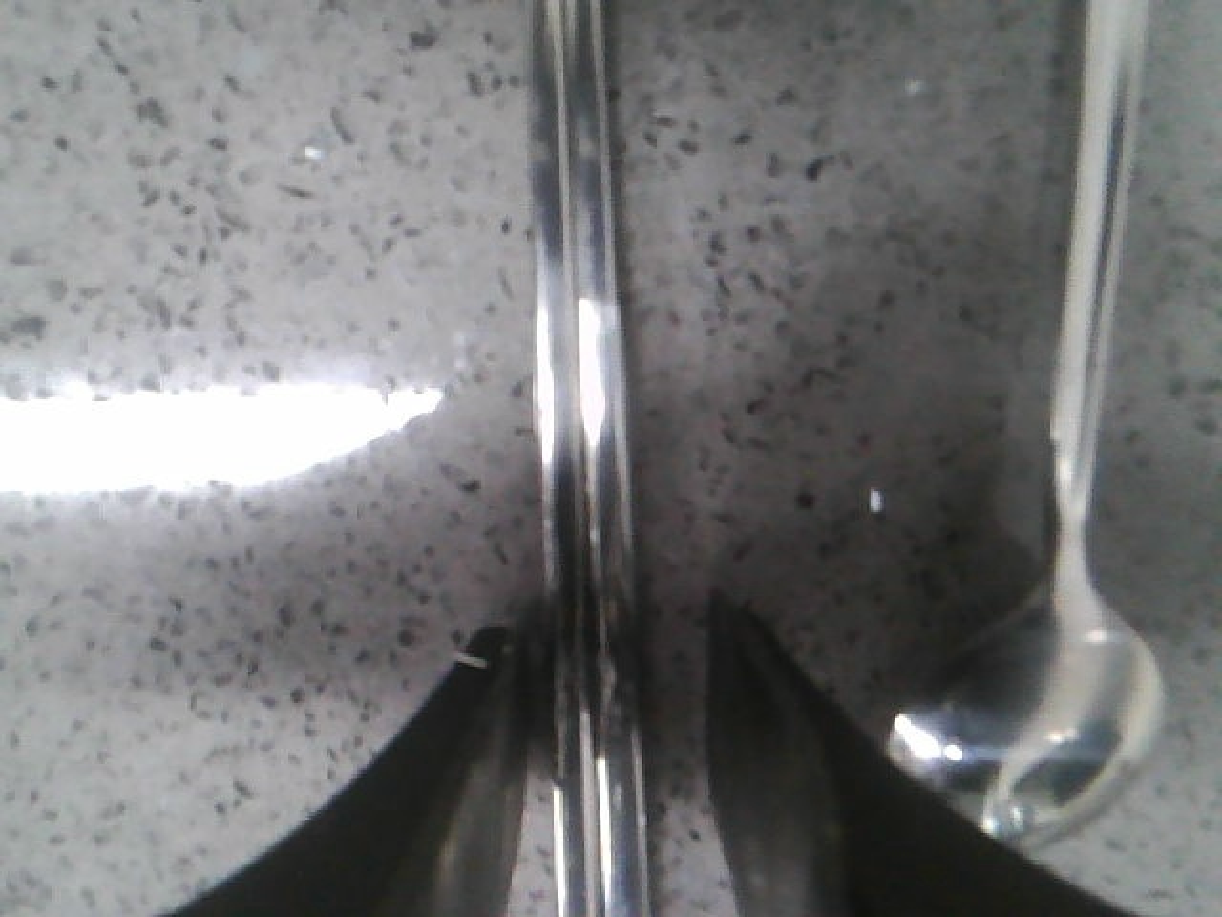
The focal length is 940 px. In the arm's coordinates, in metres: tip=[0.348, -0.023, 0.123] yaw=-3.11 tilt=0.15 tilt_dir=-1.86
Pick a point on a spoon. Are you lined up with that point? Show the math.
Spoon: pixel (1037, 725)
Where the gripper would land: (624, 657)
Gap right in the image ~ 0.057 m
Gap up in the image ~ -0.012 m
Image right, in the arm's axes = (cos(yaw), sin(yaw)) = (cos(-3.11), sin(-3.11)) = (-1.000, -0.032)
Image up, in the arm's axes = (-sin(yaw), cos(yaw)) = (0.032, -1.000)
Move = gap right * image right + gap up * image up = 0.057 * (-1.000, -0.032) + (-0.012) * (0.032, -1.000) = (-0.057, 0.010) m
Target = tip + move = (0.348, -0.023) + (-0.057, 0.010) = (0.291, -0.013) m
Distance to move = sqrt((-0.057)**2 + 0.010**2) = 0.058 m
Lined up (within 0.02 m)? 0.058 >= 0.02, so no
